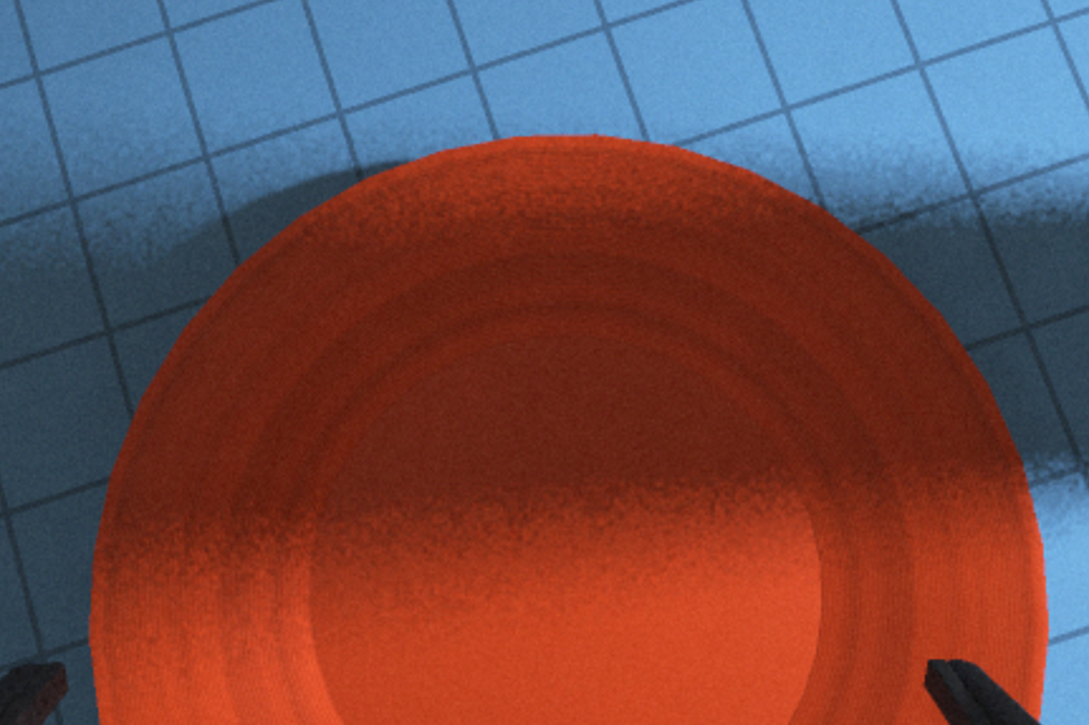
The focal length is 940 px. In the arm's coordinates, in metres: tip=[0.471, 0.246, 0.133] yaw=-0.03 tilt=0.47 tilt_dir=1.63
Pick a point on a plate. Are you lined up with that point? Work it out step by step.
Plate: at (564, 602)
Where the gripper would land: (540, 602)
Error right in the image ≈ 0.006 m
Error up in the image ≈ -0.001 m
Image right, in the arm's axes = (cos(yaw), sin(yaw)) = (cos(-0.03), sin(-0.03)) = (1.000, -0.030)
Image up, in the arm's axes = (-sin(yaw), cos(yaw)) = (0.030, 1.000)
Move = error right × image right + error up × image up = 0.006 × (1.000, -0.030) + (-0.001) × (0.030, 1.000) = (0.006, -0.001) m
Target = tip + move = (0.471, 0.246) + (0.006, -0.001) = (0.477, 0.245) m
Length of the move = √(0.006² + (-0.001)²) = 0.006 m
Lined up (within 0.02 m)? 0.006 < 0.02, so yes
